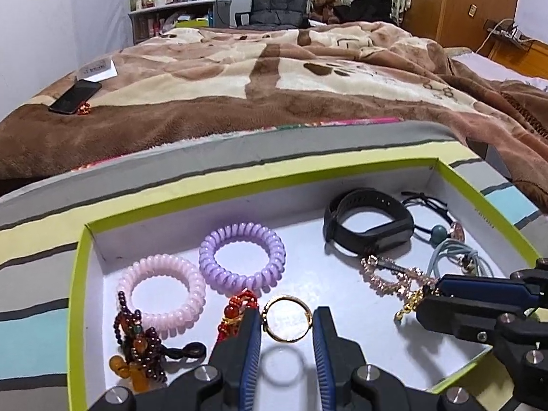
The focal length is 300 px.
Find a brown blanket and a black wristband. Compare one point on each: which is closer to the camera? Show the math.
Brown blanket: pixel (188, 83), depth ~ 59.1 cm
Black wristband: pixel (394, 233), depth ~ 17.9 cm
Compare the depths: 17.9 < 59.1
Closer to the camera: black wristband
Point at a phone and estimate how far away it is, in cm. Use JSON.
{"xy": [78, 94], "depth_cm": 53.2}
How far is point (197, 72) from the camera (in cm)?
63.7
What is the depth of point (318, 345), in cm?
10.0
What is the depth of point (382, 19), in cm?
174.1
